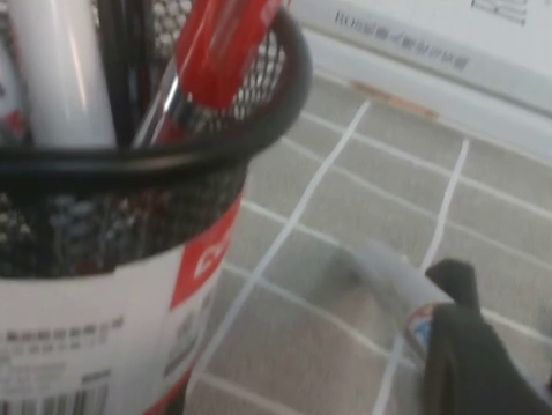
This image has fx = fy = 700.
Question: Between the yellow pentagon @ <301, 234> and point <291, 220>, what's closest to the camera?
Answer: The camera can't see the yellow pentagon from here.

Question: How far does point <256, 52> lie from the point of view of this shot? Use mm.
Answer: 128mm

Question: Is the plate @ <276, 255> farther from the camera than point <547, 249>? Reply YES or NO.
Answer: I can't answer that: there isn't a plate in the photo.

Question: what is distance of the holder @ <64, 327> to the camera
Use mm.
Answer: 103mm

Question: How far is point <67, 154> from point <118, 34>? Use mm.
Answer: 64mm

